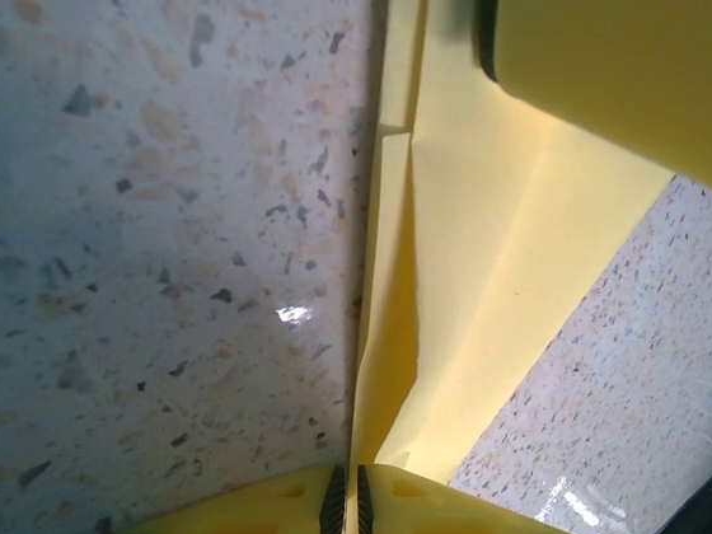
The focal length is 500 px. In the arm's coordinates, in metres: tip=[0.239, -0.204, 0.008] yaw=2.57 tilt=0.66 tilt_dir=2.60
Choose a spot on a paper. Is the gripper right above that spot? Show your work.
Paper: at (505, 254)
Going straight down, the gripper lands at: (346, 486)
Gap right in the picture ≈ 0.039 m
Gap up in the picture ≈ 0.038 m
Picture right, in the arm's axes = (cos(yaw), sin(yaw)) = (cos(2.57), sin(2.57)) = (-0.841, 0.541)
Picture up, in the arm's axes = (-sin(yaw), cos(yaw)) = (-0.541, -0.841)
Move = gap right · picture right + gap up · picture up = 0.039 · (-0.841, 0.541) + 0.038 · (-0.541, -0.841) = (-0.053, -0.011) m
Target = tip + move = (0.239, -0.204) + (-0.053, -0.011) = (0.186, -0.215) m
Distance to move = √((-0.053)² + (-0.011)²) = 0.054 m
Lined up (within 0.02 m)? 0.054 ≥ 0.02, so no
